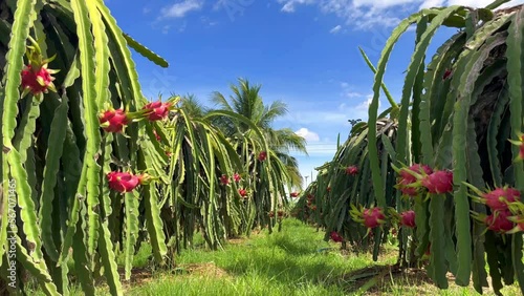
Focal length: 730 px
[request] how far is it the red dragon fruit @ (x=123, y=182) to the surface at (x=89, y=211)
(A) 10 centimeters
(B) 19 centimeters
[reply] B
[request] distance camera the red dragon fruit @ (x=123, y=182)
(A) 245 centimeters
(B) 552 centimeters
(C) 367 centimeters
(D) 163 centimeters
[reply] A
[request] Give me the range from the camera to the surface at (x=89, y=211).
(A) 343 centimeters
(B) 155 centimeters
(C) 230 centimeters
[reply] C
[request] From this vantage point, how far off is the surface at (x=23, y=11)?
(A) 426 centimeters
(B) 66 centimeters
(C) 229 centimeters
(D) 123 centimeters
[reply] C
